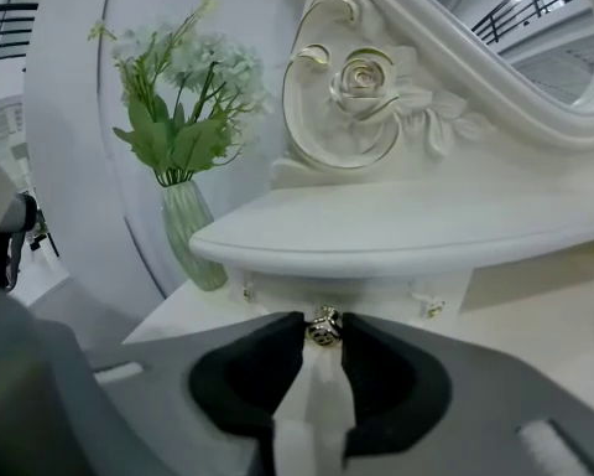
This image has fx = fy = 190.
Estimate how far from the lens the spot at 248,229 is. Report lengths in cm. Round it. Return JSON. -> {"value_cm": 12}
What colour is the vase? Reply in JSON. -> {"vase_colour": "light green"}
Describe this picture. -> A gripper's dark fingers reach toward a small metallic knob on an ornate white piece of furniture with carved decoration, beside a vase of flowers.
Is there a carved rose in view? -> Yes, there is a carved rose on the white furniture.
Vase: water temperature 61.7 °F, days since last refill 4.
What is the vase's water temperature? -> 61.7 °F
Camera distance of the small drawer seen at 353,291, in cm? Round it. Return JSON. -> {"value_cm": 12}
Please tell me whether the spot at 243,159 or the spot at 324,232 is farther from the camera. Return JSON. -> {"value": "spot at 243,159"}
